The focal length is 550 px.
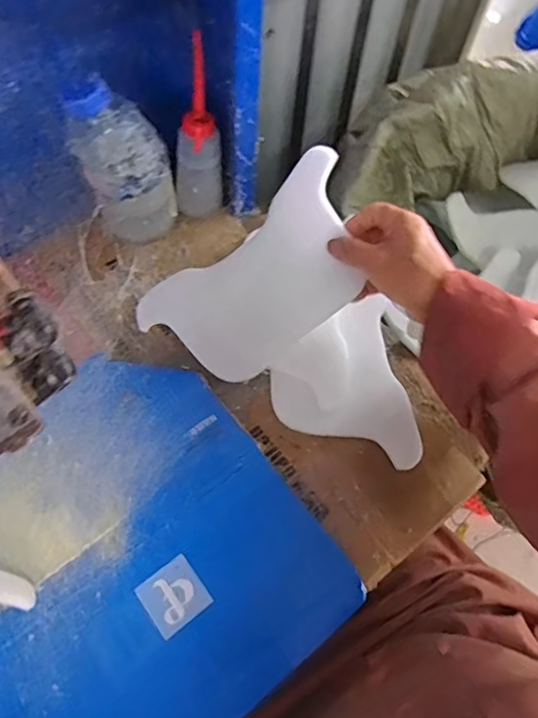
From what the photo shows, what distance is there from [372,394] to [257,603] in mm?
210

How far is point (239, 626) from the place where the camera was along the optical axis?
17.06 inches

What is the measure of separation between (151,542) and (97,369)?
0.174 metres

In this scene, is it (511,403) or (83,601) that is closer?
(511,403)

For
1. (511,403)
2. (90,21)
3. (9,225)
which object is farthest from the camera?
(9,225)

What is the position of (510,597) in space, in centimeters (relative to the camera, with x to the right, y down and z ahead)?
(22.1, 21.9, 50.1)

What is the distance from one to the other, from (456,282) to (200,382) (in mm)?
248

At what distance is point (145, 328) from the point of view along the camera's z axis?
1.823 ft

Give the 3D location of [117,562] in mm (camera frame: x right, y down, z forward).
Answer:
(-124, 167, 449)

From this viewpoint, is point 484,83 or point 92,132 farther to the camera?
point 484,83

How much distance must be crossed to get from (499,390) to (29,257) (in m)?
0.477

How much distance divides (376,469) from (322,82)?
609 mm

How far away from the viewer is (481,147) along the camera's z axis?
67.0 cm

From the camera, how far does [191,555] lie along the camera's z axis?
1.491 ft

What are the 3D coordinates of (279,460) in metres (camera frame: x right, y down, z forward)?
(0.010, 0.092, 0.499)

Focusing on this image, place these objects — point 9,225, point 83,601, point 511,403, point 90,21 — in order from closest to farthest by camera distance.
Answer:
point 511,403 < point 83,601 < point 90,21 < point 9,225

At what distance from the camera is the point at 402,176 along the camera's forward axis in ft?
2.168

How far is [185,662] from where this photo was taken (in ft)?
1.375

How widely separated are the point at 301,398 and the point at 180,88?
0.341 metres

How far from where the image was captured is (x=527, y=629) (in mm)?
481

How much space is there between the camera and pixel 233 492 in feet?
1.574

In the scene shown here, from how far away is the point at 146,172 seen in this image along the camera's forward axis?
0.527m

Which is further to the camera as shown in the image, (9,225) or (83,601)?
(9,225)
